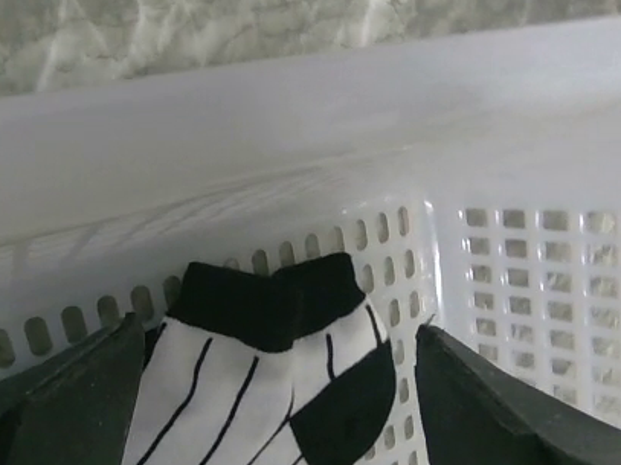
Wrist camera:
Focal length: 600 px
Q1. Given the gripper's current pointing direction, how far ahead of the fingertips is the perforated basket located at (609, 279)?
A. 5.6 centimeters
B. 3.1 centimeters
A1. B

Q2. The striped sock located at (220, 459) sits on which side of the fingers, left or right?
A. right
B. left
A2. B

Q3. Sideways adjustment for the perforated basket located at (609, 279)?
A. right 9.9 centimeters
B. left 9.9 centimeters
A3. A

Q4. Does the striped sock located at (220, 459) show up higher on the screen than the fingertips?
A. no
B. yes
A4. A

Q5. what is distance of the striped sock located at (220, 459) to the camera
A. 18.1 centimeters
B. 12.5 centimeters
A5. A

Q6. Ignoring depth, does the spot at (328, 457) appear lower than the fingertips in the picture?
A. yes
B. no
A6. A

